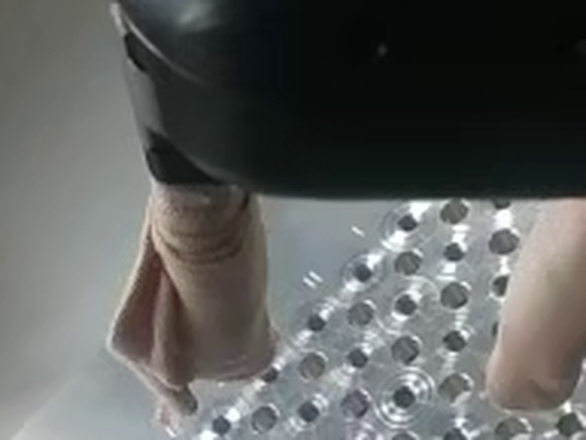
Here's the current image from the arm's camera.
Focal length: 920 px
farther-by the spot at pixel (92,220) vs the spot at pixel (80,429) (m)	1.2
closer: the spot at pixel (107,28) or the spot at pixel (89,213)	spot at pixel (89,213)
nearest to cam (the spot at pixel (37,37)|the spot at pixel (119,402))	spot at pixel (119,402)
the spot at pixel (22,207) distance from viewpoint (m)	1.6
